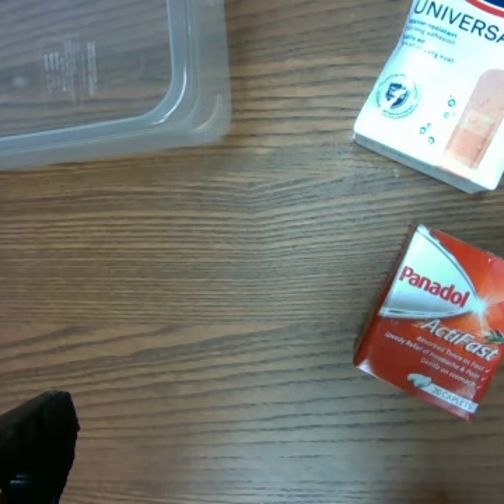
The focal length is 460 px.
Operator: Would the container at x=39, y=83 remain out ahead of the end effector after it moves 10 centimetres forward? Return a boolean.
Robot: True
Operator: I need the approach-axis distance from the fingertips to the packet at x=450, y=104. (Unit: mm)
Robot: 161 millimetres.
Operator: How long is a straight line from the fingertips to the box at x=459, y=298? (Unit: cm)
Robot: 17 centimetres.
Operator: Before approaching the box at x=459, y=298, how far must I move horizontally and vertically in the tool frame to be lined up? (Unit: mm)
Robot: Right 91 millimetres, down 51 millimetres.
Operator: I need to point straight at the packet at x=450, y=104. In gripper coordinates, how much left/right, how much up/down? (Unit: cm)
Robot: Right 8 centimetres, up 4 centimetres.
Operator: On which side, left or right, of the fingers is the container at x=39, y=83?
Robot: Left.
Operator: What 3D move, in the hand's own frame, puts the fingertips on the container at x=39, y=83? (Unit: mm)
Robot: Left 171 millimetres, up 47 millimetres, forward 256 millimetres.
